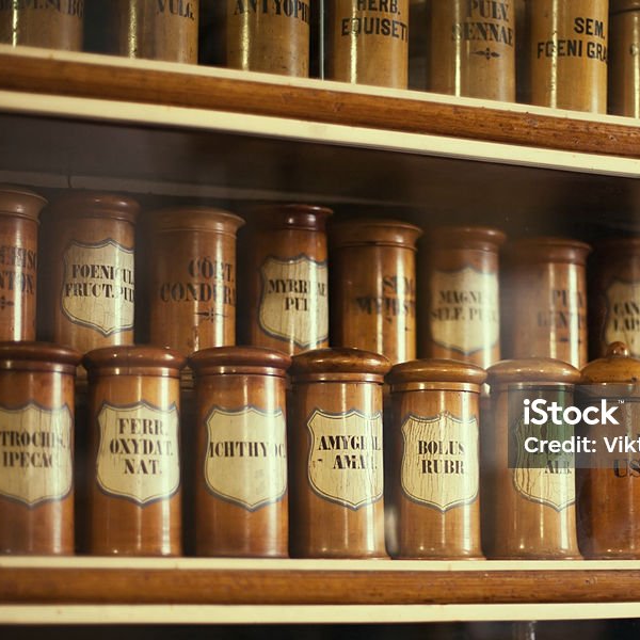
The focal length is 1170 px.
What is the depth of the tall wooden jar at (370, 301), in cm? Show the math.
Edge pixels: (398, 220), (392, 364)
True size ≈ 15.2 cm
Size in the image = √((398 − 392)² + (364 − 220)²) = 144 px
Distance = focal length × true size / size in the image = 1170 × 15.2 / 144 = 123.5 cm
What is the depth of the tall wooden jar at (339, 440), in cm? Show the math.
Edge pixels: (340, 348), (336, 558)
True size ≈ 19.9 cm
Size in the image = √((340 − 336)² + (558 − 348)²) = 210 px
Distance = focal length × true size / size in the image = 1170 × 19.9 / 210 = 110.9 cm
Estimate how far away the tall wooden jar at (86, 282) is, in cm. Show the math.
Edge pixels: (88, 191), (84, 353)
True size ≈ 15.7 cm
Size in the image = √((88 − 84)² + (353 − 191)²) = 162 px
Distance = focal length × true size / size in the image = 1170 × 15.7 / 162 = 113.4 cm
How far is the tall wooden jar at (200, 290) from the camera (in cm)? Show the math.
Edge pixels: (196, 207), (185, 355)
True size ≈ 14.8 cm
Size in the image = √((196 − 185)² + (355 − 207)²) = 148 px
Distance = focal length × true size / size in the image = 1170 × 14.8 / 148 = 117.0 cm
